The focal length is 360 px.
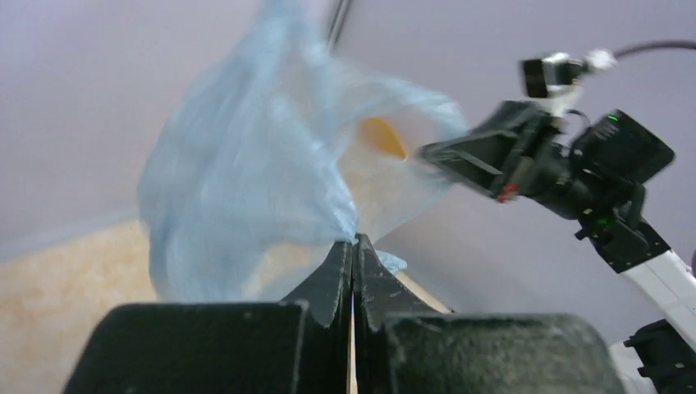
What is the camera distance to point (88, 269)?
620mm

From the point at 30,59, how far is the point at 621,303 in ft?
3.62

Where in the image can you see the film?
(246, 189)

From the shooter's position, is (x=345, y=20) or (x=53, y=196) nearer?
(x=53, y=196)

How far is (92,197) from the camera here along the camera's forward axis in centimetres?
67.2

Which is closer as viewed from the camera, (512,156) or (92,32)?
(512,156)

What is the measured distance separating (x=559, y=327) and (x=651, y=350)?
0.61m

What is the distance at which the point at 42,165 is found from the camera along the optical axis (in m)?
0.57

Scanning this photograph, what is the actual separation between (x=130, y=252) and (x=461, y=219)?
0.72 metres

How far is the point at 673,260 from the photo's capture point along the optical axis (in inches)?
15.07

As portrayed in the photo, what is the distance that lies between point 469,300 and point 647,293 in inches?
21.34

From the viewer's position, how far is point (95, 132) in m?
0.61

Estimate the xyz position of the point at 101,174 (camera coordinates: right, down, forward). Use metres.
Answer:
(-0.474, -0.043, 0.658)

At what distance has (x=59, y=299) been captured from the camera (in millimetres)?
566

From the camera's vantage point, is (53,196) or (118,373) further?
(53,196)

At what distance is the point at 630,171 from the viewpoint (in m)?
0.35

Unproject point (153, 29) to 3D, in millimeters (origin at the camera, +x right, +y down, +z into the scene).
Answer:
(-334, -278, 583)

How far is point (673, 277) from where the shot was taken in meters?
0.39
